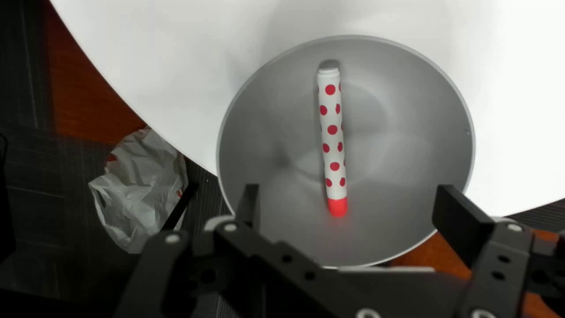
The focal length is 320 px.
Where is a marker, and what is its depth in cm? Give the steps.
Location: (333, 137)
Endpoints: (327, 66), (337, 217)
Size in pixels = sqrt((337 - 327)^2 + (217 - 66)^2) = 151 px
Real size: about 12.3 cm
Distance = focal length * real size / size in pixels = 320 * 12.3 / 151 = 26.1 cm
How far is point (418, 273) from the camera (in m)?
0.095
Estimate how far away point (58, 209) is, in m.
1.205
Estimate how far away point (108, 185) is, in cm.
80.5
